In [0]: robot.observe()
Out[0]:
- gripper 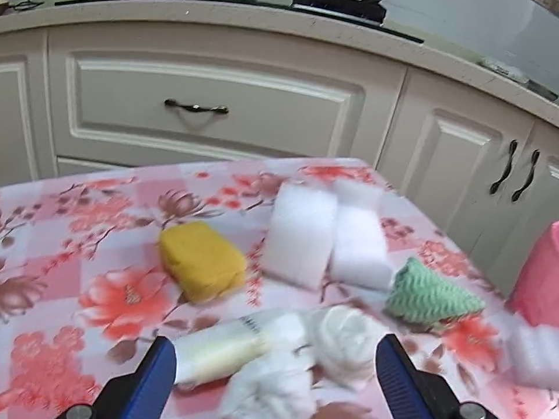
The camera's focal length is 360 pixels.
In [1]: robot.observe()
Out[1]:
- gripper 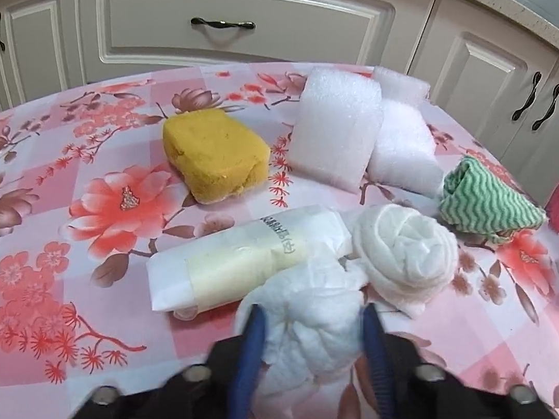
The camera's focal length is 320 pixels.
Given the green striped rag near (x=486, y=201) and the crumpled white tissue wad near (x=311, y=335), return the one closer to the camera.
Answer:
The crumpled white tissue wad.
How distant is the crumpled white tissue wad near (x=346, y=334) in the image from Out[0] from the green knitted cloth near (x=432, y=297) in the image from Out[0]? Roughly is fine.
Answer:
4 inches.
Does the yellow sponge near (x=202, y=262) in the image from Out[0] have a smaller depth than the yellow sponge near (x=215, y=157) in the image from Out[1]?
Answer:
Nope.
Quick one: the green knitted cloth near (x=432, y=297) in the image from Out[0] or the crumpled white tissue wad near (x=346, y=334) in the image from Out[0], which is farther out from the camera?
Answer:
The green knitted cloth.
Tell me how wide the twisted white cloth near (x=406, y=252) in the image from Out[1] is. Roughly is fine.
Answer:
2 inches.
